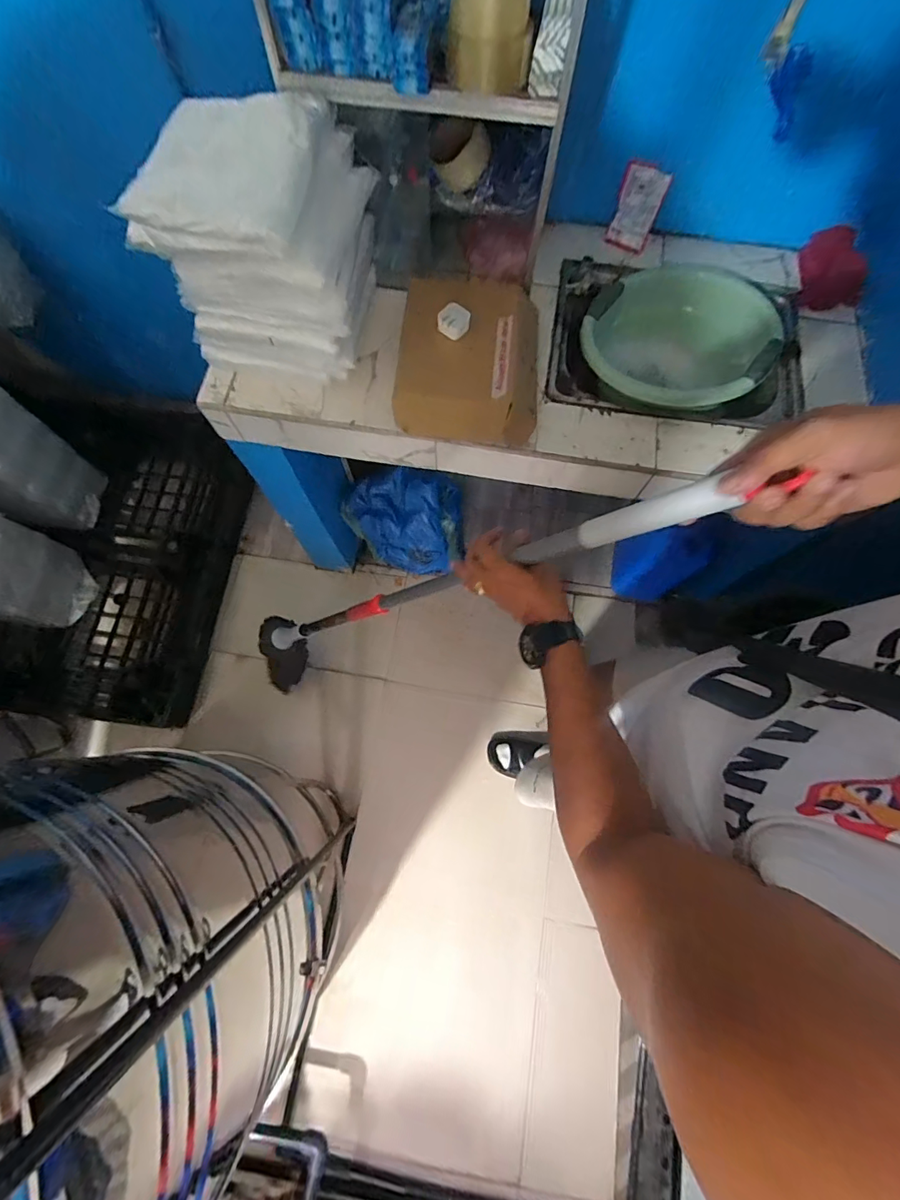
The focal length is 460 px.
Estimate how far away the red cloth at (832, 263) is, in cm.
90.3
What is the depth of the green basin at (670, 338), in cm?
92.2
